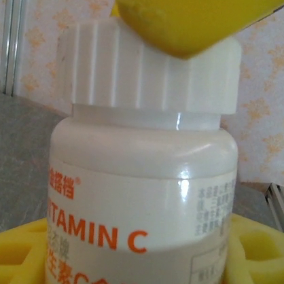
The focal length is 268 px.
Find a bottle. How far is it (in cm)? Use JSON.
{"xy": [141, 184], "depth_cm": 5.3}
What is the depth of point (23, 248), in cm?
7.1
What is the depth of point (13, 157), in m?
0.47
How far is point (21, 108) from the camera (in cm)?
64.6
